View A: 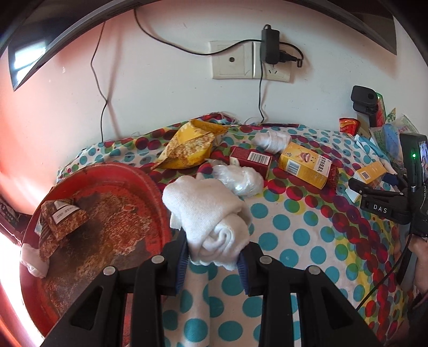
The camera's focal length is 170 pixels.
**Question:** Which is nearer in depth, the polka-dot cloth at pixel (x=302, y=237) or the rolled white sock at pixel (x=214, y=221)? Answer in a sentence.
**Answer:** Between the rolled white sock at pixel (x=214, y=221) and the polka-dot cloth at pixel (x=302, y=237), the nearer to the camera turns out to be the rolled white sock.

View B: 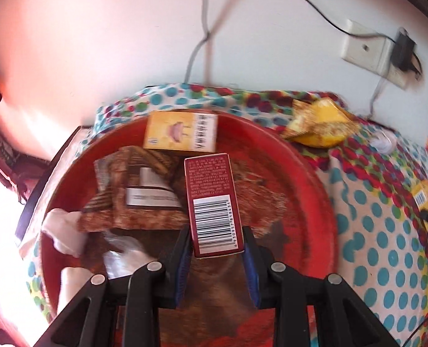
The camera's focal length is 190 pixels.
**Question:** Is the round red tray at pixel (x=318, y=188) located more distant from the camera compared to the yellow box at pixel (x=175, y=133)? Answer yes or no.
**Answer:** No.

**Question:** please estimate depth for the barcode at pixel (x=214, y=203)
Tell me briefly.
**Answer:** The depth of the barcode at pixel (x=214, y=203) is 10.8 centimeters.

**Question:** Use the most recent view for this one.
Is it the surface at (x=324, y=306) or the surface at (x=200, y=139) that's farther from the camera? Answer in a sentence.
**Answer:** As for the surface at (x=324, y=306) and the surface at (x=200, y=139), the farther away is the surface at (x=200, y=139).

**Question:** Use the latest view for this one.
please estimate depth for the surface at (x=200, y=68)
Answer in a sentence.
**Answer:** The surface at (x=200, y=68) has a depth from the camera of 35.1 centimeters.

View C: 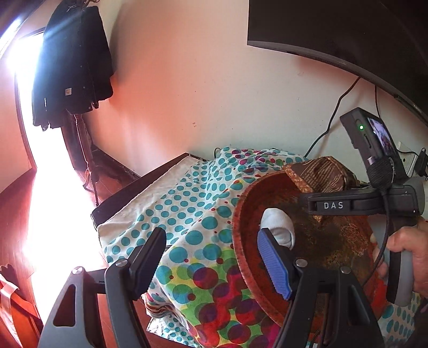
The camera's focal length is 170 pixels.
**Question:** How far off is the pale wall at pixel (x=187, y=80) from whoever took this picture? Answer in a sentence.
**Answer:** Along the camera's viewing axis, the pale wall at pixel (x=187, y=80) is 55.1 centimeters out.

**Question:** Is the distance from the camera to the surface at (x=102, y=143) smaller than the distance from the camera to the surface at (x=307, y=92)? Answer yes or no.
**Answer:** No.

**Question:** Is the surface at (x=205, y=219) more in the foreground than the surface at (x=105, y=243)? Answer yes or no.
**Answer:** Yes.

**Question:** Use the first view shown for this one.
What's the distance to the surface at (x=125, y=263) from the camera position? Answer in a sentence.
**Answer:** The estimated depth of the surface at (x=125, y=263) from the camera is 16.8 centimeters.

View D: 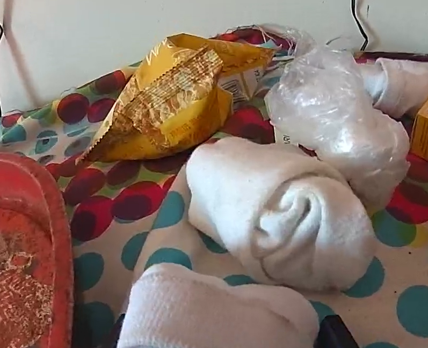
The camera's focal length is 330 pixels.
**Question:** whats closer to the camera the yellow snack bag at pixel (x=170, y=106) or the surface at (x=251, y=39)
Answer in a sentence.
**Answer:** Of the yellow snack bag at pixel (x=170, y=106) and the surface at (x=251, y=39), the lower depth value goes to the yellow snack bag at pixel (x=170, y=106).

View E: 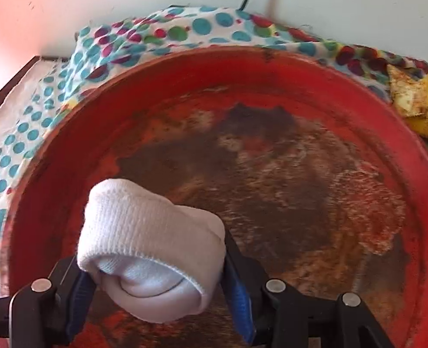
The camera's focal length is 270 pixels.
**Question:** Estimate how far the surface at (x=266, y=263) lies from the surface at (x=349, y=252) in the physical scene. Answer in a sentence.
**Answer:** Measured in 3D, the distance from the surface at (x=349, y=252) to the surface at (x=266, y=263) is 6.6 centimeters.

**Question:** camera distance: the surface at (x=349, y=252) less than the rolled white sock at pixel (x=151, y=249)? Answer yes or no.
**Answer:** No.

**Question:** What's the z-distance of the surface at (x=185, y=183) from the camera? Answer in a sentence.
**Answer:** Seen from the camera, the surface at (x=185, y=183) lies at a depth of 18.4 centimeters.

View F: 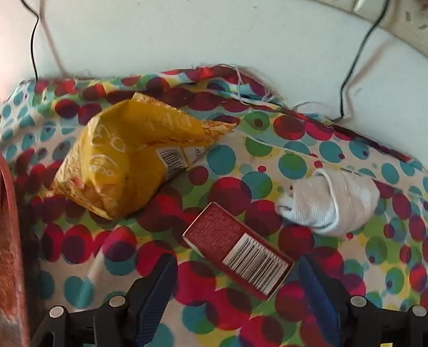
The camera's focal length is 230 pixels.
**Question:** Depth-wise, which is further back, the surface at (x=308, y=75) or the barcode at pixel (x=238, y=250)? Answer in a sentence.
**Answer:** Between the surface at (x=308, y=75) and the barcode at pixel (x=238, y=250), the more distant from the lens is the surface at (x=308, y=75).

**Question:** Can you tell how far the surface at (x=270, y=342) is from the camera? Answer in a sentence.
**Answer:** Seen from the camera, the surface at (x=270, y=342) lies at a depth of 11.4 centimeters.

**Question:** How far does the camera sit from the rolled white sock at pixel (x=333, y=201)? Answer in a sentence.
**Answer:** The distance between the lens and the rolled white sock at pixel (x=333, y=201) is 12.5 centimeters.

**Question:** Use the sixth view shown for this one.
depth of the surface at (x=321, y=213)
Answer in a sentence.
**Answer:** From the lens, the surface at (x=321, y=213) is about 12.4 centimeters away.

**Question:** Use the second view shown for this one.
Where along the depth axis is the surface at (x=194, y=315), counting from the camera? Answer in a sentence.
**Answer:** The surface at (x=194, y=315) has a depth from the camera of 13.8 centimeters.

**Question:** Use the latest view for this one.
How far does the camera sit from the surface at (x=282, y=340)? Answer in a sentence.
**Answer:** Judging by eye, the surface at (x=282, y=340) is 11.4 centimeters from the camera.

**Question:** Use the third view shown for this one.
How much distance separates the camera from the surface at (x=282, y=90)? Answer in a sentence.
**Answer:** In camera coordinates, the surface at (x=282, y=90) has a depth of 39.2 centimeters.

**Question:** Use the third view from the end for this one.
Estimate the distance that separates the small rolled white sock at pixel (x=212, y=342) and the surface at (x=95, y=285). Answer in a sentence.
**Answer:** The small rolled white sock at pixel (x=212, y=342) and the surface at (x=95, y=285) are 9.8 centimeters apart.

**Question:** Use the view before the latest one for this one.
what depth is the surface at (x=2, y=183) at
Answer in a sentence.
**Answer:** The distance from the camera to the surface at (x=2, y=183) is 31.5 centimeters.

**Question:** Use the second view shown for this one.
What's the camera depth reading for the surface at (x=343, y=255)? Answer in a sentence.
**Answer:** The estimated depth of the surface at (x=343, y=255) from the camera is 14.2 centimeters.

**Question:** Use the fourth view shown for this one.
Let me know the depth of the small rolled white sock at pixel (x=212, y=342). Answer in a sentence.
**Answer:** The small rolled white sock at pixel (x=212, y=342) has a depth from the camera of 7.5 centimeters.

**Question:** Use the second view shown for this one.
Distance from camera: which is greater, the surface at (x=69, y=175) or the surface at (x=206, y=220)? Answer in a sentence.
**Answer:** Checking the surface at (x=69, y=175) against the surface at (x=206, y=220), the farther from the camera turns out to be the surface at (x=69, y=175).

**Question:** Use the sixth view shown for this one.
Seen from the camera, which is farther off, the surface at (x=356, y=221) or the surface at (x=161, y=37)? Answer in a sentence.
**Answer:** Out of the surface at (x=356, y=221) and the surface at (x=161, y=37), the one further from the camera is the surface at (x=161, y=37).

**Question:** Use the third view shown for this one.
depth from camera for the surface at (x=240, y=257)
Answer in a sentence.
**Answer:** In camera coordinates, the surface at (x=240, y=257) has a depth of 16.1 centimeters.

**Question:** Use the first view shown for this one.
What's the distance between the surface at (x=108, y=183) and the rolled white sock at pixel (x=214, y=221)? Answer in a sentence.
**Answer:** From the surface at (x=108, y=183) to the rolled white sock at pixel (x=214, y=221) it is 25.6 centimeters.

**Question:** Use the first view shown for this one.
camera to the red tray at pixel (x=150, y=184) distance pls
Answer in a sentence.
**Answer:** The distance from the camera to the red tray at pixel (x=150, y=184) is 20.5 centimeters.

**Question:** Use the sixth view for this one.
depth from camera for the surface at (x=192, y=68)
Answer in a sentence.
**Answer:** The estimated depth of the surface at (x=192, y=68) from the camera is 20.2 centimeters.

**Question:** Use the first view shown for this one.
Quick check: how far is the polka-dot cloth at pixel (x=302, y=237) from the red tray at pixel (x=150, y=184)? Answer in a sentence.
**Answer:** The vector from the polka-dot cloth at pixel (x=302, y=237) to the red tray at pixel (x=150, y=184) has a length of 20.8 centimeters.

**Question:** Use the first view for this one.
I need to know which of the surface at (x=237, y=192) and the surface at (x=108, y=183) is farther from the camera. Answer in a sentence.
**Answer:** Comparing the surface at (x=108, y=183) and the surface at (x=237, y=192), the more distant object is the surface at (x=108, y=183).

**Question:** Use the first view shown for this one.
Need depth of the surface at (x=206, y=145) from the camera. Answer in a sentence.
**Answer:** From the lens, the surface at (x=206, y=145) is about 22.9 centimeters away.

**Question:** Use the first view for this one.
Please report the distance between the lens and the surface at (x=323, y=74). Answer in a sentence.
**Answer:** The z-distance from the camera to the surface at (x=323, y=74) is 25.1 centimeters.

